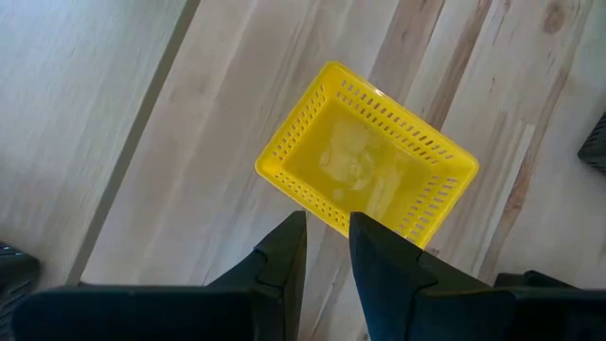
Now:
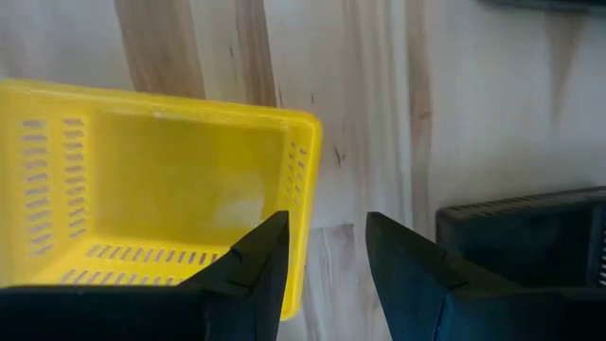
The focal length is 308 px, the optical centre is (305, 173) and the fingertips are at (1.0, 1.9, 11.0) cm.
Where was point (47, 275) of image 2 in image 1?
[270, 169]
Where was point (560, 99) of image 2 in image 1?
out of view
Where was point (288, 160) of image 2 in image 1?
[426, 185]
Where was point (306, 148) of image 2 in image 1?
[459, 179]
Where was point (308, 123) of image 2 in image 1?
[472, 163]
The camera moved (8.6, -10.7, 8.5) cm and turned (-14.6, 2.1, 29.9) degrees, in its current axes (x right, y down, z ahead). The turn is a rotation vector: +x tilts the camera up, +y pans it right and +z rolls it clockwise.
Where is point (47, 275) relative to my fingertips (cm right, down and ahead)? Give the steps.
Match in image 1: (270, 169)
Lens distortion: small
Corrected for the turn = (270, 169) rotated by (14.6, -2.1, -29.9) degrees = (240, 114)
Parallax in x = 240 - 47 = 193 px
Pixels from centre = 240 - 305 = -65 px
Depth = (focal length * move right - pixels from centre * move ahead) / parallax = (308 * 8.6 - (-65) * 8.5) / 193 = (2648.8 - (-552.5)) / 193 = 3201.3 / 193 = 16.6 cm
Right of the camera ~ -14.1 cm
Down from the camera ~ 5.6 cm
Offset = (right, down, depth) - fingertips = (-14.1, 5.6, 16.6) - (1.0, 1.9, 11.0) = (-15.1, 3.7, 5.6) cm
Would closing now pinch that exact spot? no
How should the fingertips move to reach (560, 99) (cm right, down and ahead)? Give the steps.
Match in image 1: out of view, so can't triangulate
Depth ~ 21.4 cm
Right of the camera ~ 18.0 cm
Down from the camera ~ -5.2 cm
Offset = (right, down, depth) - fingertips = (18.0, -5.2, 21.4) - (1.0, 1.9, 11.0) = (17.0, -7.1, 10.4) cm
Would closing now pinch that exact spot? no
